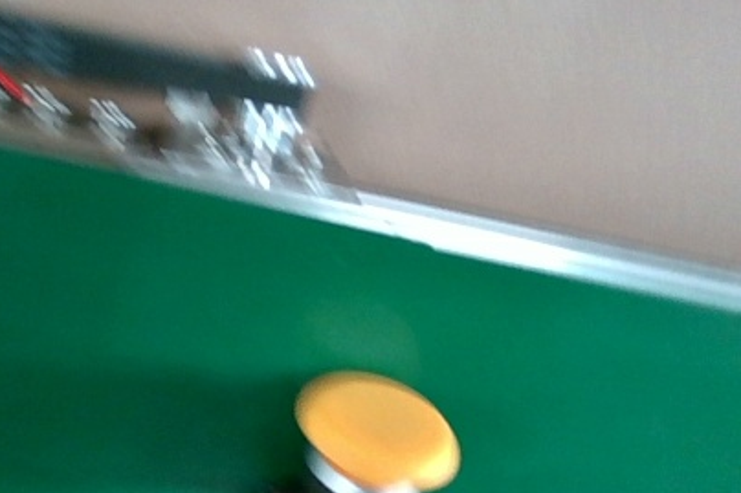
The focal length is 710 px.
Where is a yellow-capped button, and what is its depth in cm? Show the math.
Pixel: (373, 427)
Opposite edges: (300, 428), (451, 433)
Apparent span = √((451 - 300)² + (433 - 428)²) = 151 px
True span ≈ 4.0 cm
Distance = focal length · true span / apparent span = 710 · 4.0 / 151 = 18.8 cm
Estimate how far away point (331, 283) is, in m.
0.176
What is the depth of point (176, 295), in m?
0.175
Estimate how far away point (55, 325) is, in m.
0.176
